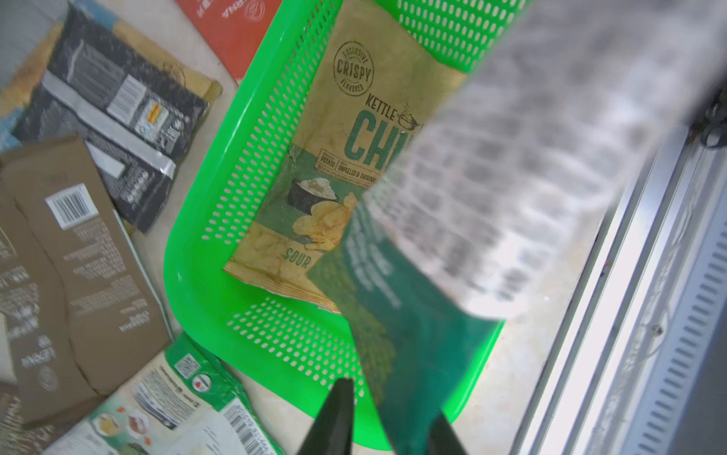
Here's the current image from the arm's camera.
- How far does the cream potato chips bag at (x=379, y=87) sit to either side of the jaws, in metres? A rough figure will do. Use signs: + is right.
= 0.01
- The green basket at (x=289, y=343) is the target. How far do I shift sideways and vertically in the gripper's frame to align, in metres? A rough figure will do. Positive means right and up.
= (-0.07, -0.09)
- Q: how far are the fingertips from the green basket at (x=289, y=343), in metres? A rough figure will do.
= 0.15
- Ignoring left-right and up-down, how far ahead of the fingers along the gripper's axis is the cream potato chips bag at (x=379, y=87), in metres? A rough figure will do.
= 0.25
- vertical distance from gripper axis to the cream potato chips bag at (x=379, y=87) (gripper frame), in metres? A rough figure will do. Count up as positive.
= 0.10
